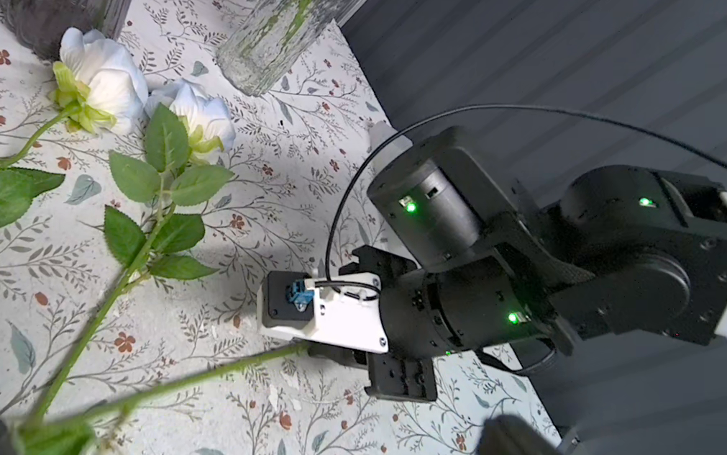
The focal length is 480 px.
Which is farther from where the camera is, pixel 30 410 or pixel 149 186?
pixel 149 186

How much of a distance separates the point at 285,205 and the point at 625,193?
0.31m

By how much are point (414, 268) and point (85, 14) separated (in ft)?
1.06

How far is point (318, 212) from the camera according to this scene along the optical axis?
21.97 inches

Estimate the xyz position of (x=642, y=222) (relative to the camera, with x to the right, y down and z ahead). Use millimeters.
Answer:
(128, -5, 273)

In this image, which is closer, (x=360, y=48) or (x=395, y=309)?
(x=395, y=309)

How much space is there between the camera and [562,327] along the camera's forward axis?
0.969 feet

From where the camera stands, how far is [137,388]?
30.9 cm

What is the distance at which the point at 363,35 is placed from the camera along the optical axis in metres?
0.89

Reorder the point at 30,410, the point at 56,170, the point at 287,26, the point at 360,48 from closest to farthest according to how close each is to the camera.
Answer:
the point at 30,410
the point at 56,170
the point at 287,26
the point at 360,48

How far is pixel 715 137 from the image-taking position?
65.2cm

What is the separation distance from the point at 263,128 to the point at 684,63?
0.50 meters

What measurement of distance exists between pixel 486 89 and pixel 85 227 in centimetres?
62.8

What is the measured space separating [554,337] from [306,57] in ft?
1.78

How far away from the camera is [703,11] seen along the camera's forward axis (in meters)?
0.64

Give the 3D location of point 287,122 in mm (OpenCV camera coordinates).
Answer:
(-96, -124, 592)

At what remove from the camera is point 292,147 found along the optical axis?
577 millimetres

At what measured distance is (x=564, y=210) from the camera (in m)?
0.31

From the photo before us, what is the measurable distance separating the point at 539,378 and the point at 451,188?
1.818ft

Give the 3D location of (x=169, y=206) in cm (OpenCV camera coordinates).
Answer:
(-16.6, -1.5, 39.1)

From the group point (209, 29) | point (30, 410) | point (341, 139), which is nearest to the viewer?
point (30, 410)

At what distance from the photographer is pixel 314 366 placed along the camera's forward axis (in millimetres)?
446

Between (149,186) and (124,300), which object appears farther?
(149,186)
